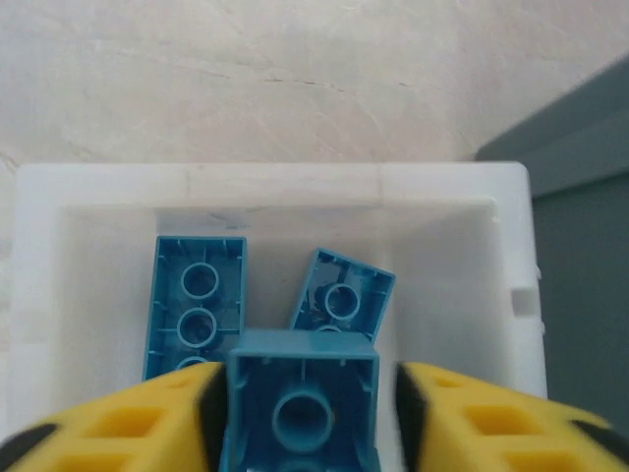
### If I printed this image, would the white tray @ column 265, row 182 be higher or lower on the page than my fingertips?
higher

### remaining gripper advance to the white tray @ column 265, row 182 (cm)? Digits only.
1.7

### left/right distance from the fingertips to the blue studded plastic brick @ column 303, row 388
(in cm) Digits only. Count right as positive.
-0.2

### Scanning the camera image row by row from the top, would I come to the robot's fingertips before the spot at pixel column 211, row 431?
yes

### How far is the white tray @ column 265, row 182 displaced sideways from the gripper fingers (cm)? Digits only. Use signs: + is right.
-1.1

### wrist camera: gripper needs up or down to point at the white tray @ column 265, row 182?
up

